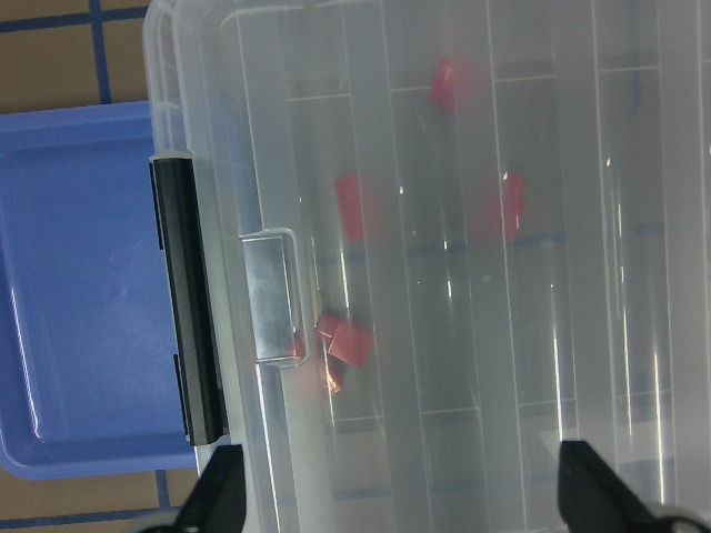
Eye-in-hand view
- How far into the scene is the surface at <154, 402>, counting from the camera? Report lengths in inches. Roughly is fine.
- The surface at <154, 402> sits about 19 inches away.
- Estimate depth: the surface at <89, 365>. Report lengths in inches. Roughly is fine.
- About 19 inches from the camera.
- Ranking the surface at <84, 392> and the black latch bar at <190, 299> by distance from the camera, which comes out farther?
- That would be the surface at <84, 392>.
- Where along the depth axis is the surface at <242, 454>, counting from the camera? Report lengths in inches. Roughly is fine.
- About 6 inches.
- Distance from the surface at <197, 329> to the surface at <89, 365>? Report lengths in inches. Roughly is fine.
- They're about 10 inches apart.
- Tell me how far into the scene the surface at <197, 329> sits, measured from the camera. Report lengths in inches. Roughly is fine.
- About 11 inches from the camera.
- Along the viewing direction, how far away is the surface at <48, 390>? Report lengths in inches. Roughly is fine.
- It's 19 inches away.
